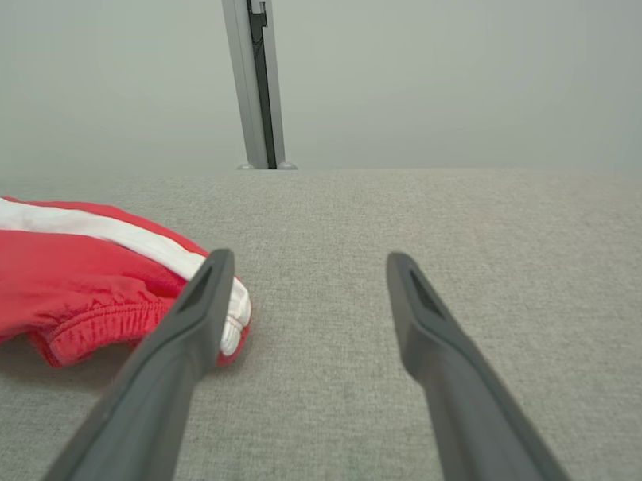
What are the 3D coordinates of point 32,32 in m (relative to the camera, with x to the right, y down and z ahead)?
(-0.462, -0.334, 0.598)

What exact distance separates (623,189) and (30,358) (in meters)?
0.465

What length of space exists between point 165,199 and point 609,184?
16.11 inches

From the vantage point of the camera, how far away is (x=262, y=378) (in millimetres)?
188

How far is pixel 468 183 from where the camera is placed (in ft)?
1.201

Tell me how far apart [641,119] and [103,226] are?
78.3 centimetres

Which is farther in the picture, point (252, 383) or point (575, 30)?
point (575, 30)

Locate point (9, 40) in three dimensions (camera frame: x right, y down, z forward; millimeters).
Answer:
(-508, -326, 606)

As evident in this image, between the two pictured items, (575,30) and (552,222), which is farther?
(575,30)

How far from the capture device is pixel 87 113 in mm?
666

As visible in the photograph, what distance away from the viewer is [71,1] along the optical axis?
0.572m

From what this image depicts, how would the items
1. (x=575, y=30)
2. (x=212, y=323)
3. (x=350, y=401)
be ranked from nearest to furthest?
1. (x=212, y=323)
2. (x=350, y=401)
3. (x=575, y=30)

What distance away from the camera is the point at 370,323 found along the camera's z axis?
213mm

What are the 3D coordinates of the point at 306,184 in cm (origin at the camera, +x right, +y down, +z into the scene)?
(-1.4, -5.4, 37.0)

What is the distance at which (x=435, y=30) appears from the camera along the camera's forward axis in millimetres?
577

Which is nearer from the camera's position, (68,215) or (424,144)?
(68,215)

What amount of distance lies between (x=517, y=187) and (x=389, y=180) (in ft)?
0.377

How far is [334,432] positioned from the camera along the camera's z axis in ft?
0.544

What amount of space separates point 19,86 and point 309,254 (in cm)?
69.1

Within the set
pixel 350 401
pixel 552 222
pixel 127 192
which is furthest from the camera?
pixel 127 192

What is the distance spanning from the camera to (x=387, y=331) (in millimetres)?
209

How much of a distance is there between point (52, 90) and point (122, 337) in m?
0.686

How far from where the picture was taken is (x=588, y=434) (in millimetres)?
162
